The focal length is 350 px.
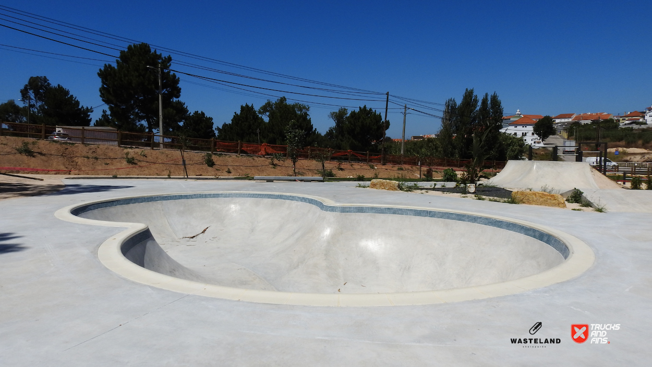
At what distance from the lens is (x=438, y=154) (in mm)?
53156

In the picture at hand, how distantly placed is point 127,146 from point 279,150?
13.0 metres

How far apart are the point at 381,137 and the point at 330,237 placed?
40653 millimetres

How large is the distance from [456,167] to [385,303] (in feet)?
141

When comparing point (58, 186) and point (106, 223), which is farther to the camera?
point (58, 186)

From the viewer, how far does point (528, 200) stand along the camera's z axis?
38.6 ft

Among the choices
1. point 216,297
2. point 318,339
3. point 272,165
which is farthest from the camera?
point 272,165

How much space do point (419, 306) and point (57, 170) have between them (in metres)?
26.1

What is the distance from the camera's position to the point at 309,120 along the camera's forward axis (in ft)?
165

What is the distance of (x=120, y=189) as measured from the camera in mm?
14383

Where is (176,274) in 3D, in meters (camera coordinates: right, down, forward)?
(-2.91, 1.77, 6.83)

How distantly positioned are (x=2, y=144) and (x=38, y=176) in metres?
7.59

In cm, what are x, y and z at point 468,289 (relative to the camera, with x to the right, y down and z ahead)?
(174, 130, 429)

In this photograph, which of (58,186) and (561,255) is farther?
(58,186)

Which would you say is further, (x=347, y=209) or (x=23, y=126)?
(x=23, y=126)

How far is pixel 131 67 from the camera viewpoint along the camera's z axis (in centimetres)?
3938

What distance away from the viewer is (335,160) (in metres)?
36.1

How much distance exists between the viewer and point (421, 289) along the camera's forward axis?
745cm

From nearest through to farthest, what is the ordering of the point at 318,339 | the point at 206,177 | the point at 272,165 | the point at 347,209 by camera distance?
1. the point at 318,339
2. the point at 347,209
3. the point at 206,177
4. the point at 272,165

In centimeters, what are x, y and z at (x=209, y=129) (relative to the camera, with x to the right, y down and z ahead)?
(-1763, -824, 5341)

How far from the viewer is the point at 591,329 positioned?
3.30 metres

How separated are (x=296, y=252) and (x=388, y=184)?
25.9 ft

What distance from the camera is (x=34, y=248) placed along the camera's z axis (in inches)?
223
